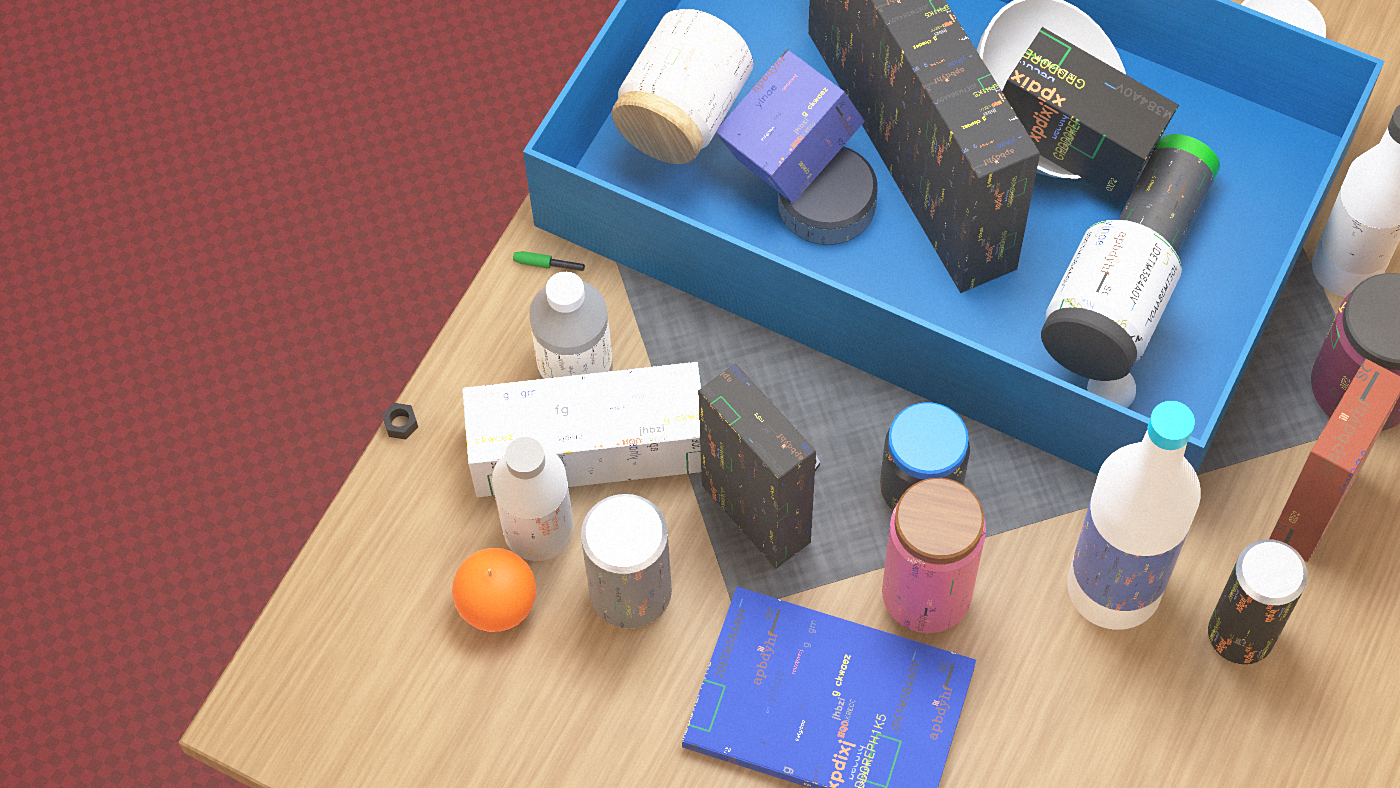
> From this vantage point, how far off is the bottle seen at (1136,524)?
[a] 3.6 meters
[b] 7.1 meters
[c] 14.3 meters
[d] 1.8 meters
[d] 1.8 meters
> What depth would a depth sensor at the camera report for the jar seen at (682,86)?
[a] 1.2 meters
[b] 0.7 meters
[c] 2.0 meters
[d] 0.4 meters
[c] 2.0 meters
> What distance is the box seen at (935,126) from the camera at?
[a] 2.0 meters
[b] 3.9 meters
[a] 2.0 meters
